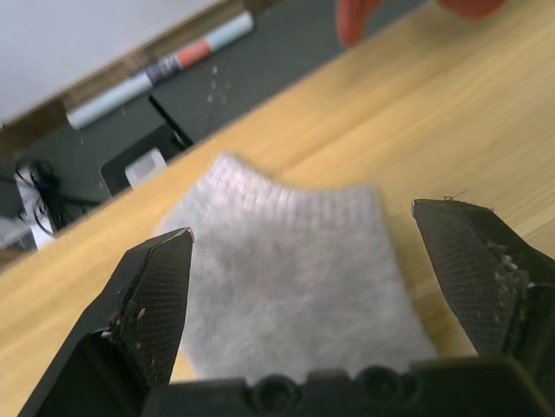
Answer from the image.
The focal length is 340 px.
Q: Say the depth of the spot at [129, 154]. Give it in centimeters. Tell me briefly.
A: I'd say 82.3 cm.
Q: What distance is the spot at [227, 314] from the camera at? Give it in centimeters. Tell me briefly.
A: About 12.2 cm from the camera.
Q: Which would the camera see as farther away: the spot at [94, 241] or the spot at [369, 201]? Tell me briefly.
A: The spot at [94, 241], it's more distant.
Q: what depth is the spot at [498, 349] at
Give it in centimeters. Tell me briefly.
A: It's roughly 6.9 cm from the lens.
